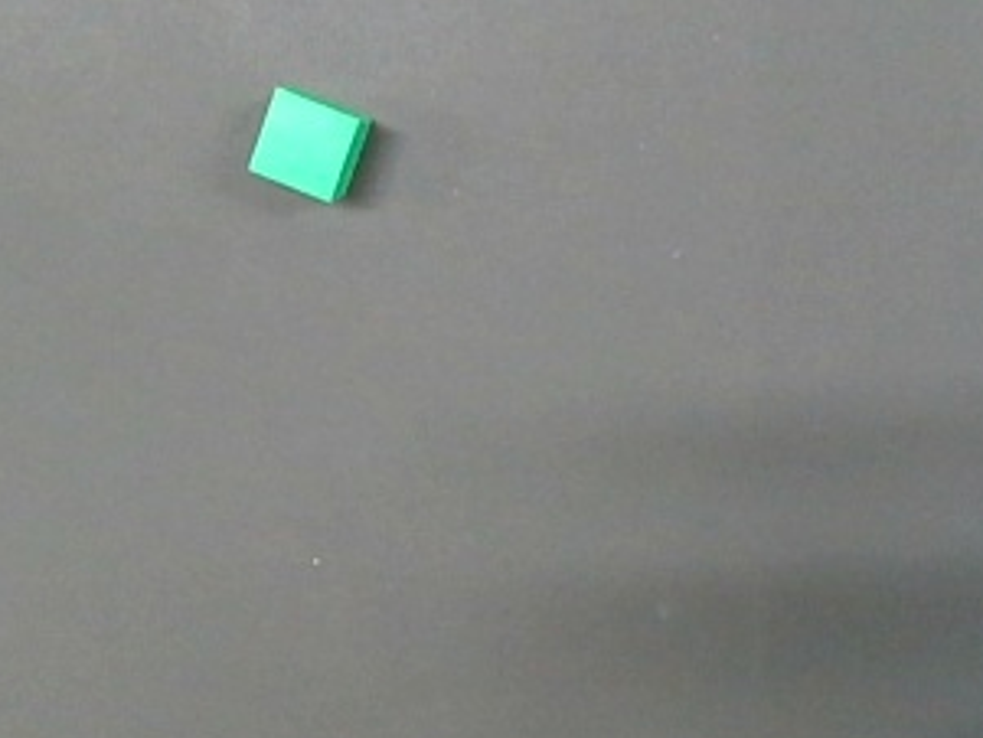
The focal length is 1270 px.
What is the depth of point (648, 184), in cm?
52.8
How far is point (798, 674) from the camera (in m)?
0.577
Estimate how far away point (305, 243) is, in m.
0.540
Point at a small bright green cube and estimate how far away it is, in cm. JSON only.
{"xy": [308, 145], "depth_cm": 50.1}
